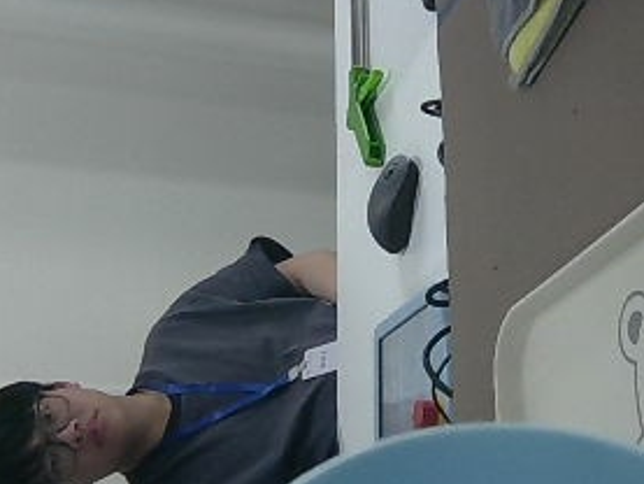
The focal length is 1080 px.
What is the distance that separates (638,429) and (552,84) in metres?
0.25

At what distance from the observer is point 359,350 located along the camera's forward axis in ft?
4.03

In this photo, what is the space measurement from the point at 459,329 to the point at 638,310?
225 mm

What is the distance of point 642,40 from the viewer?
1.783 feet

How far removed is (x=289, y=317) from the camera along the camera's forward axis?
69.64 inches

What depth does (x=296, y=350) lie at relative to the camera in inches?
67.95

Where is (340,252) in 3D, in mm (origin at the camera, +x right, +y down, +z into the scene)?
(25, 14, 1405)

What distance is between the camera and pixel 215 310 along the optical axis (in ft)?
6.02

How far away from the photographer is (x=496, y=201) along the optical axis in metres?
0.69

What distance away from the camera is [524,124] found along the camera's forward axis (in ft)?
2.19

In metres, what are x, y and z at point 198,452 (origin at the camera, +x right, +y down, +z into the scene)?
(-0.185, 0.319, 1.654)

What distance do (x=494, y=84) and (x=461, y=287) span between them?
140 mm

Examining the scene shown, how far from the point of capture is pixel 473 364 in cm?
67.1

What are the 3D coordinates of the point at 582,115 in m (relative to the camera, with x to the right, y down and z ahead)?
(0.144, -0.070, 0.592)

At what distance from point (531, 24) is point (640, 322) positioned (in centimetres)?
24.5

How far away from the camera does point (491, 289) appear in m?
0.67

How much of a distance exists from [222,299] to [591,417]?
1.37 metres
